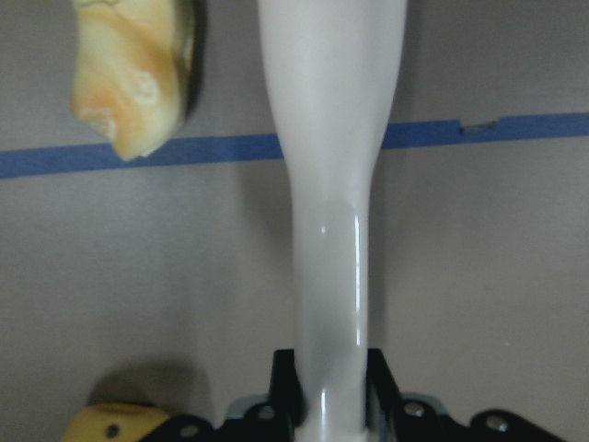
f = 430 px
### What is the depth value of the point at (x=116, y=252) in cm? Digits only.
17.2

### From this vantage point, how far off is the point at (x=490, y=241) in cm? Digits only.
19.4

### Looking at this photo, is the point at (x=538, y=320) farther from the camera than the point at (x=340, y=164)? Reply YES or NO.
YES

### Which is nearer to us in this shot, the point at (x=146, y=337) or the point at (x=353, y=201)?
point at (x=353, y=201)

